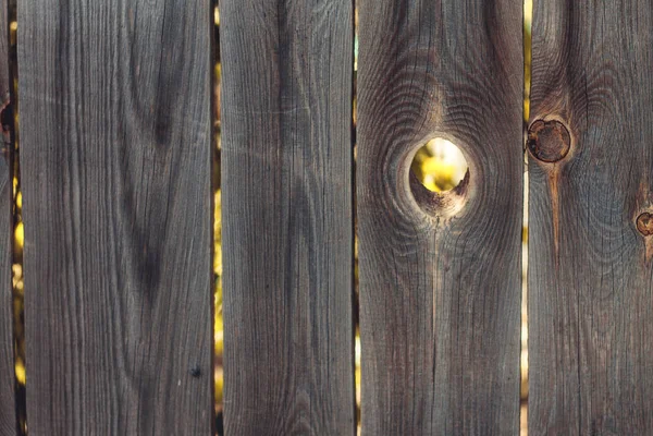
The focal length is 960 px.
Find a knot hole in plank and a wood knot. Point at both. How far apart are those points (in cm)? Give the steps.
Knot hole in plank: pixel (439, 177), depth ≈ 61.1 cm
Wood knot: pixel (549, 141), depth ≈ 56.6 cm
Difference in the image plane ≈ 6.3 cm
Depth difference = 61.1 − 56.6 = 4.5 cm
Total distance = √(difference in the image plane² + depth difference²) = √(6.3² + 4.5²) = 7.7 cm
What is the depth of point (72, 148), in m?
0.579
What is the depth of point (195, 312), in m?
0.580
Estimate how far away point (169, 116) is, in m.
0.575
